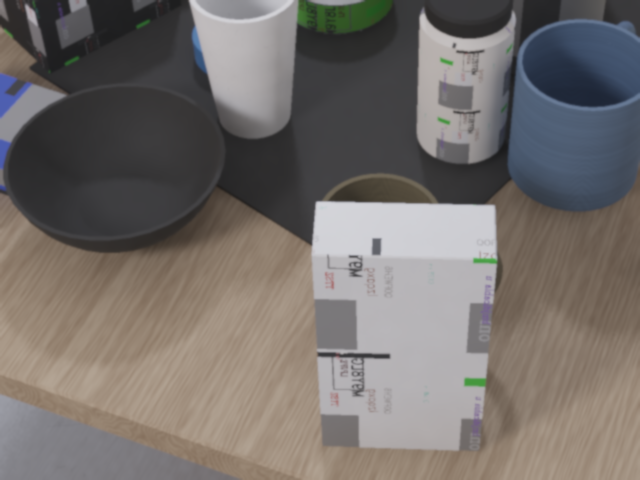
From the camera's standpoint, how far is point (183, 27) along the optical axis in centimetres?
106.5

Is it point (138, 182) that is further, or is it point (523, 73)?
point (138, 182)

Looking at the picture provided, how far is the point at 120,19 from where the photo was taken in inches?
41.25

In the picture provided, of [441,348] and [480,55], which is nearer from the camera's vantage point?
[441,348]

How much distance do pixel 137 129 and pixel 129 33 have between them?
13.0cm

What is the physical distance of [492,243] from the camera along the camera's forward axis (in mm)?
689

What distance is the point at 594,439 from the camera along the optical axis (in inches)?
31.89

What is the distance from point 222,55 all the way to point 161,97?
0.058m

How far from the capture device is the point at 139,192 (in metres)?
0.944

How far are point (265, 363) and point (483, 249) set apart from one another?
214mm

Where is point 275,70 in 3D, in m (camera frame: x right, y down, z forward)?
(-0.030, -0.113, 0.935)

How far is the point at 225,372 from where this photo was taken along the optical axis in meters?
0.851

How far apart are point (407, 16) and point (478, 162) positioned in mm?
163

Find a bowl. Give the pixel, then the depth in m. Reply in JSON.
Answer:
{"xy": [115, 166], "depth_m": 0.960}

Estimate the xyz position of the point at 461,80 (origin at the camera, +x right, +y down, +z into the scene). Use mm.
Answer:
(90, -102, 895)

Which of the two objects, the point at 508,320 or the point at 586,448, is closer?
the point at 586,448

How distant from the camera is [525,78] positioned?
2.886 ft

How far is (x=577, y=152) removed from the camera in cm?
88.6

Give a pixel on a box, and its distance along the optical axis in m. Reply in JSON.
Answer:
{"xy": [403, 322], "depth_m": 0.723}
